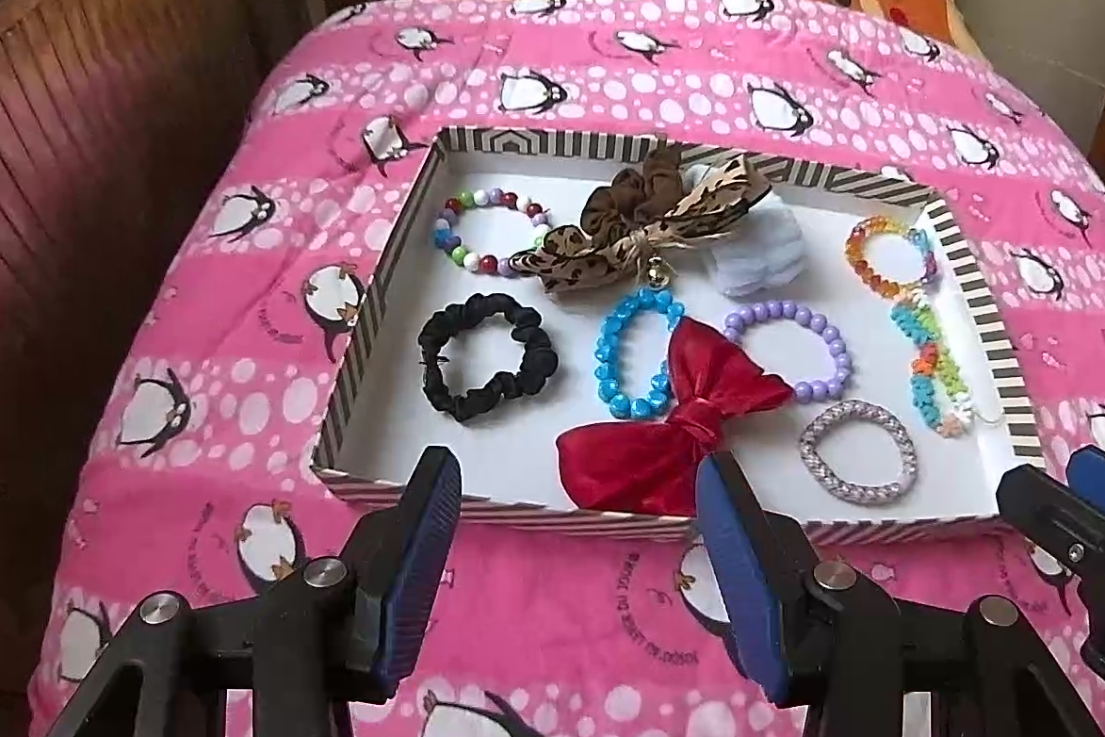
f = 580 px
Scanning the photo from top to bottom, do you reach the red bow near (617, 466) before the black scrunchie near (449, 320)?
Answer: No
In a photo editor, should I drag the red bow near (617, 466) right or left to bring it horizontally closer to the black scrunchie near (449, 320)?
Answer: Left
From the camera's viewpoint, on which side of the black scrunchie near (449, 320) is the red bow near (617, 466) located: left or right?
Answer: Right
